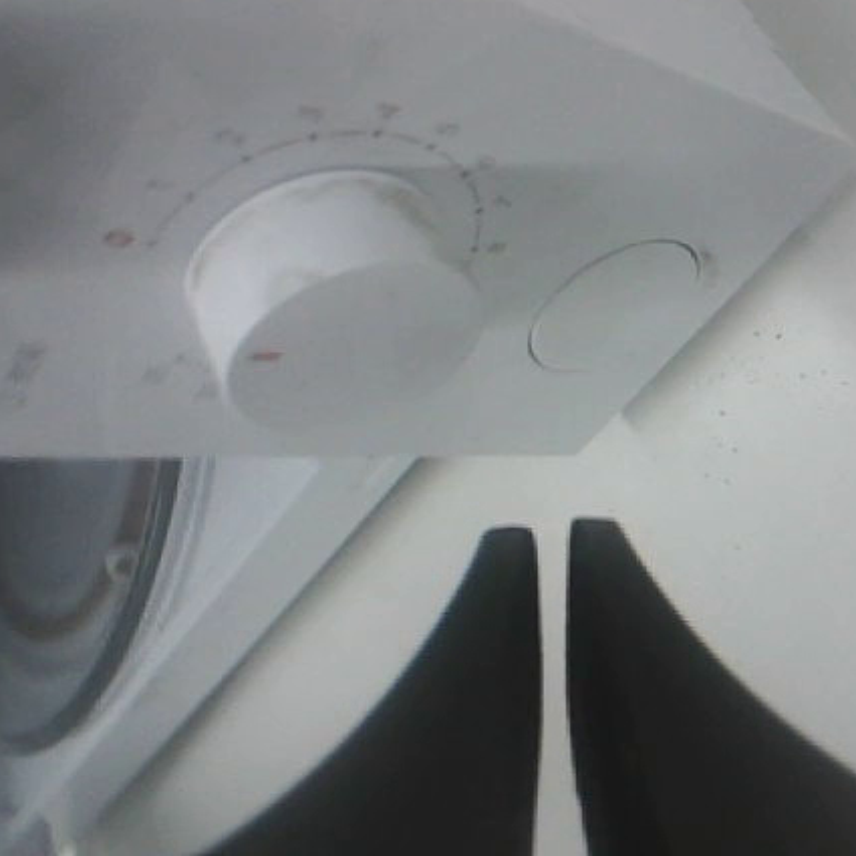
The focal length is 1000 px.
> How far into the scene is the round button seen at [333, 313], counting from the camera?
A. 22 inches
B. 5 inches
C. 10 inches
B
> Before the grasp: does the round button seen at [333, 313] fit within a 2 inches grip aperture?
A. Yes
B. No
A
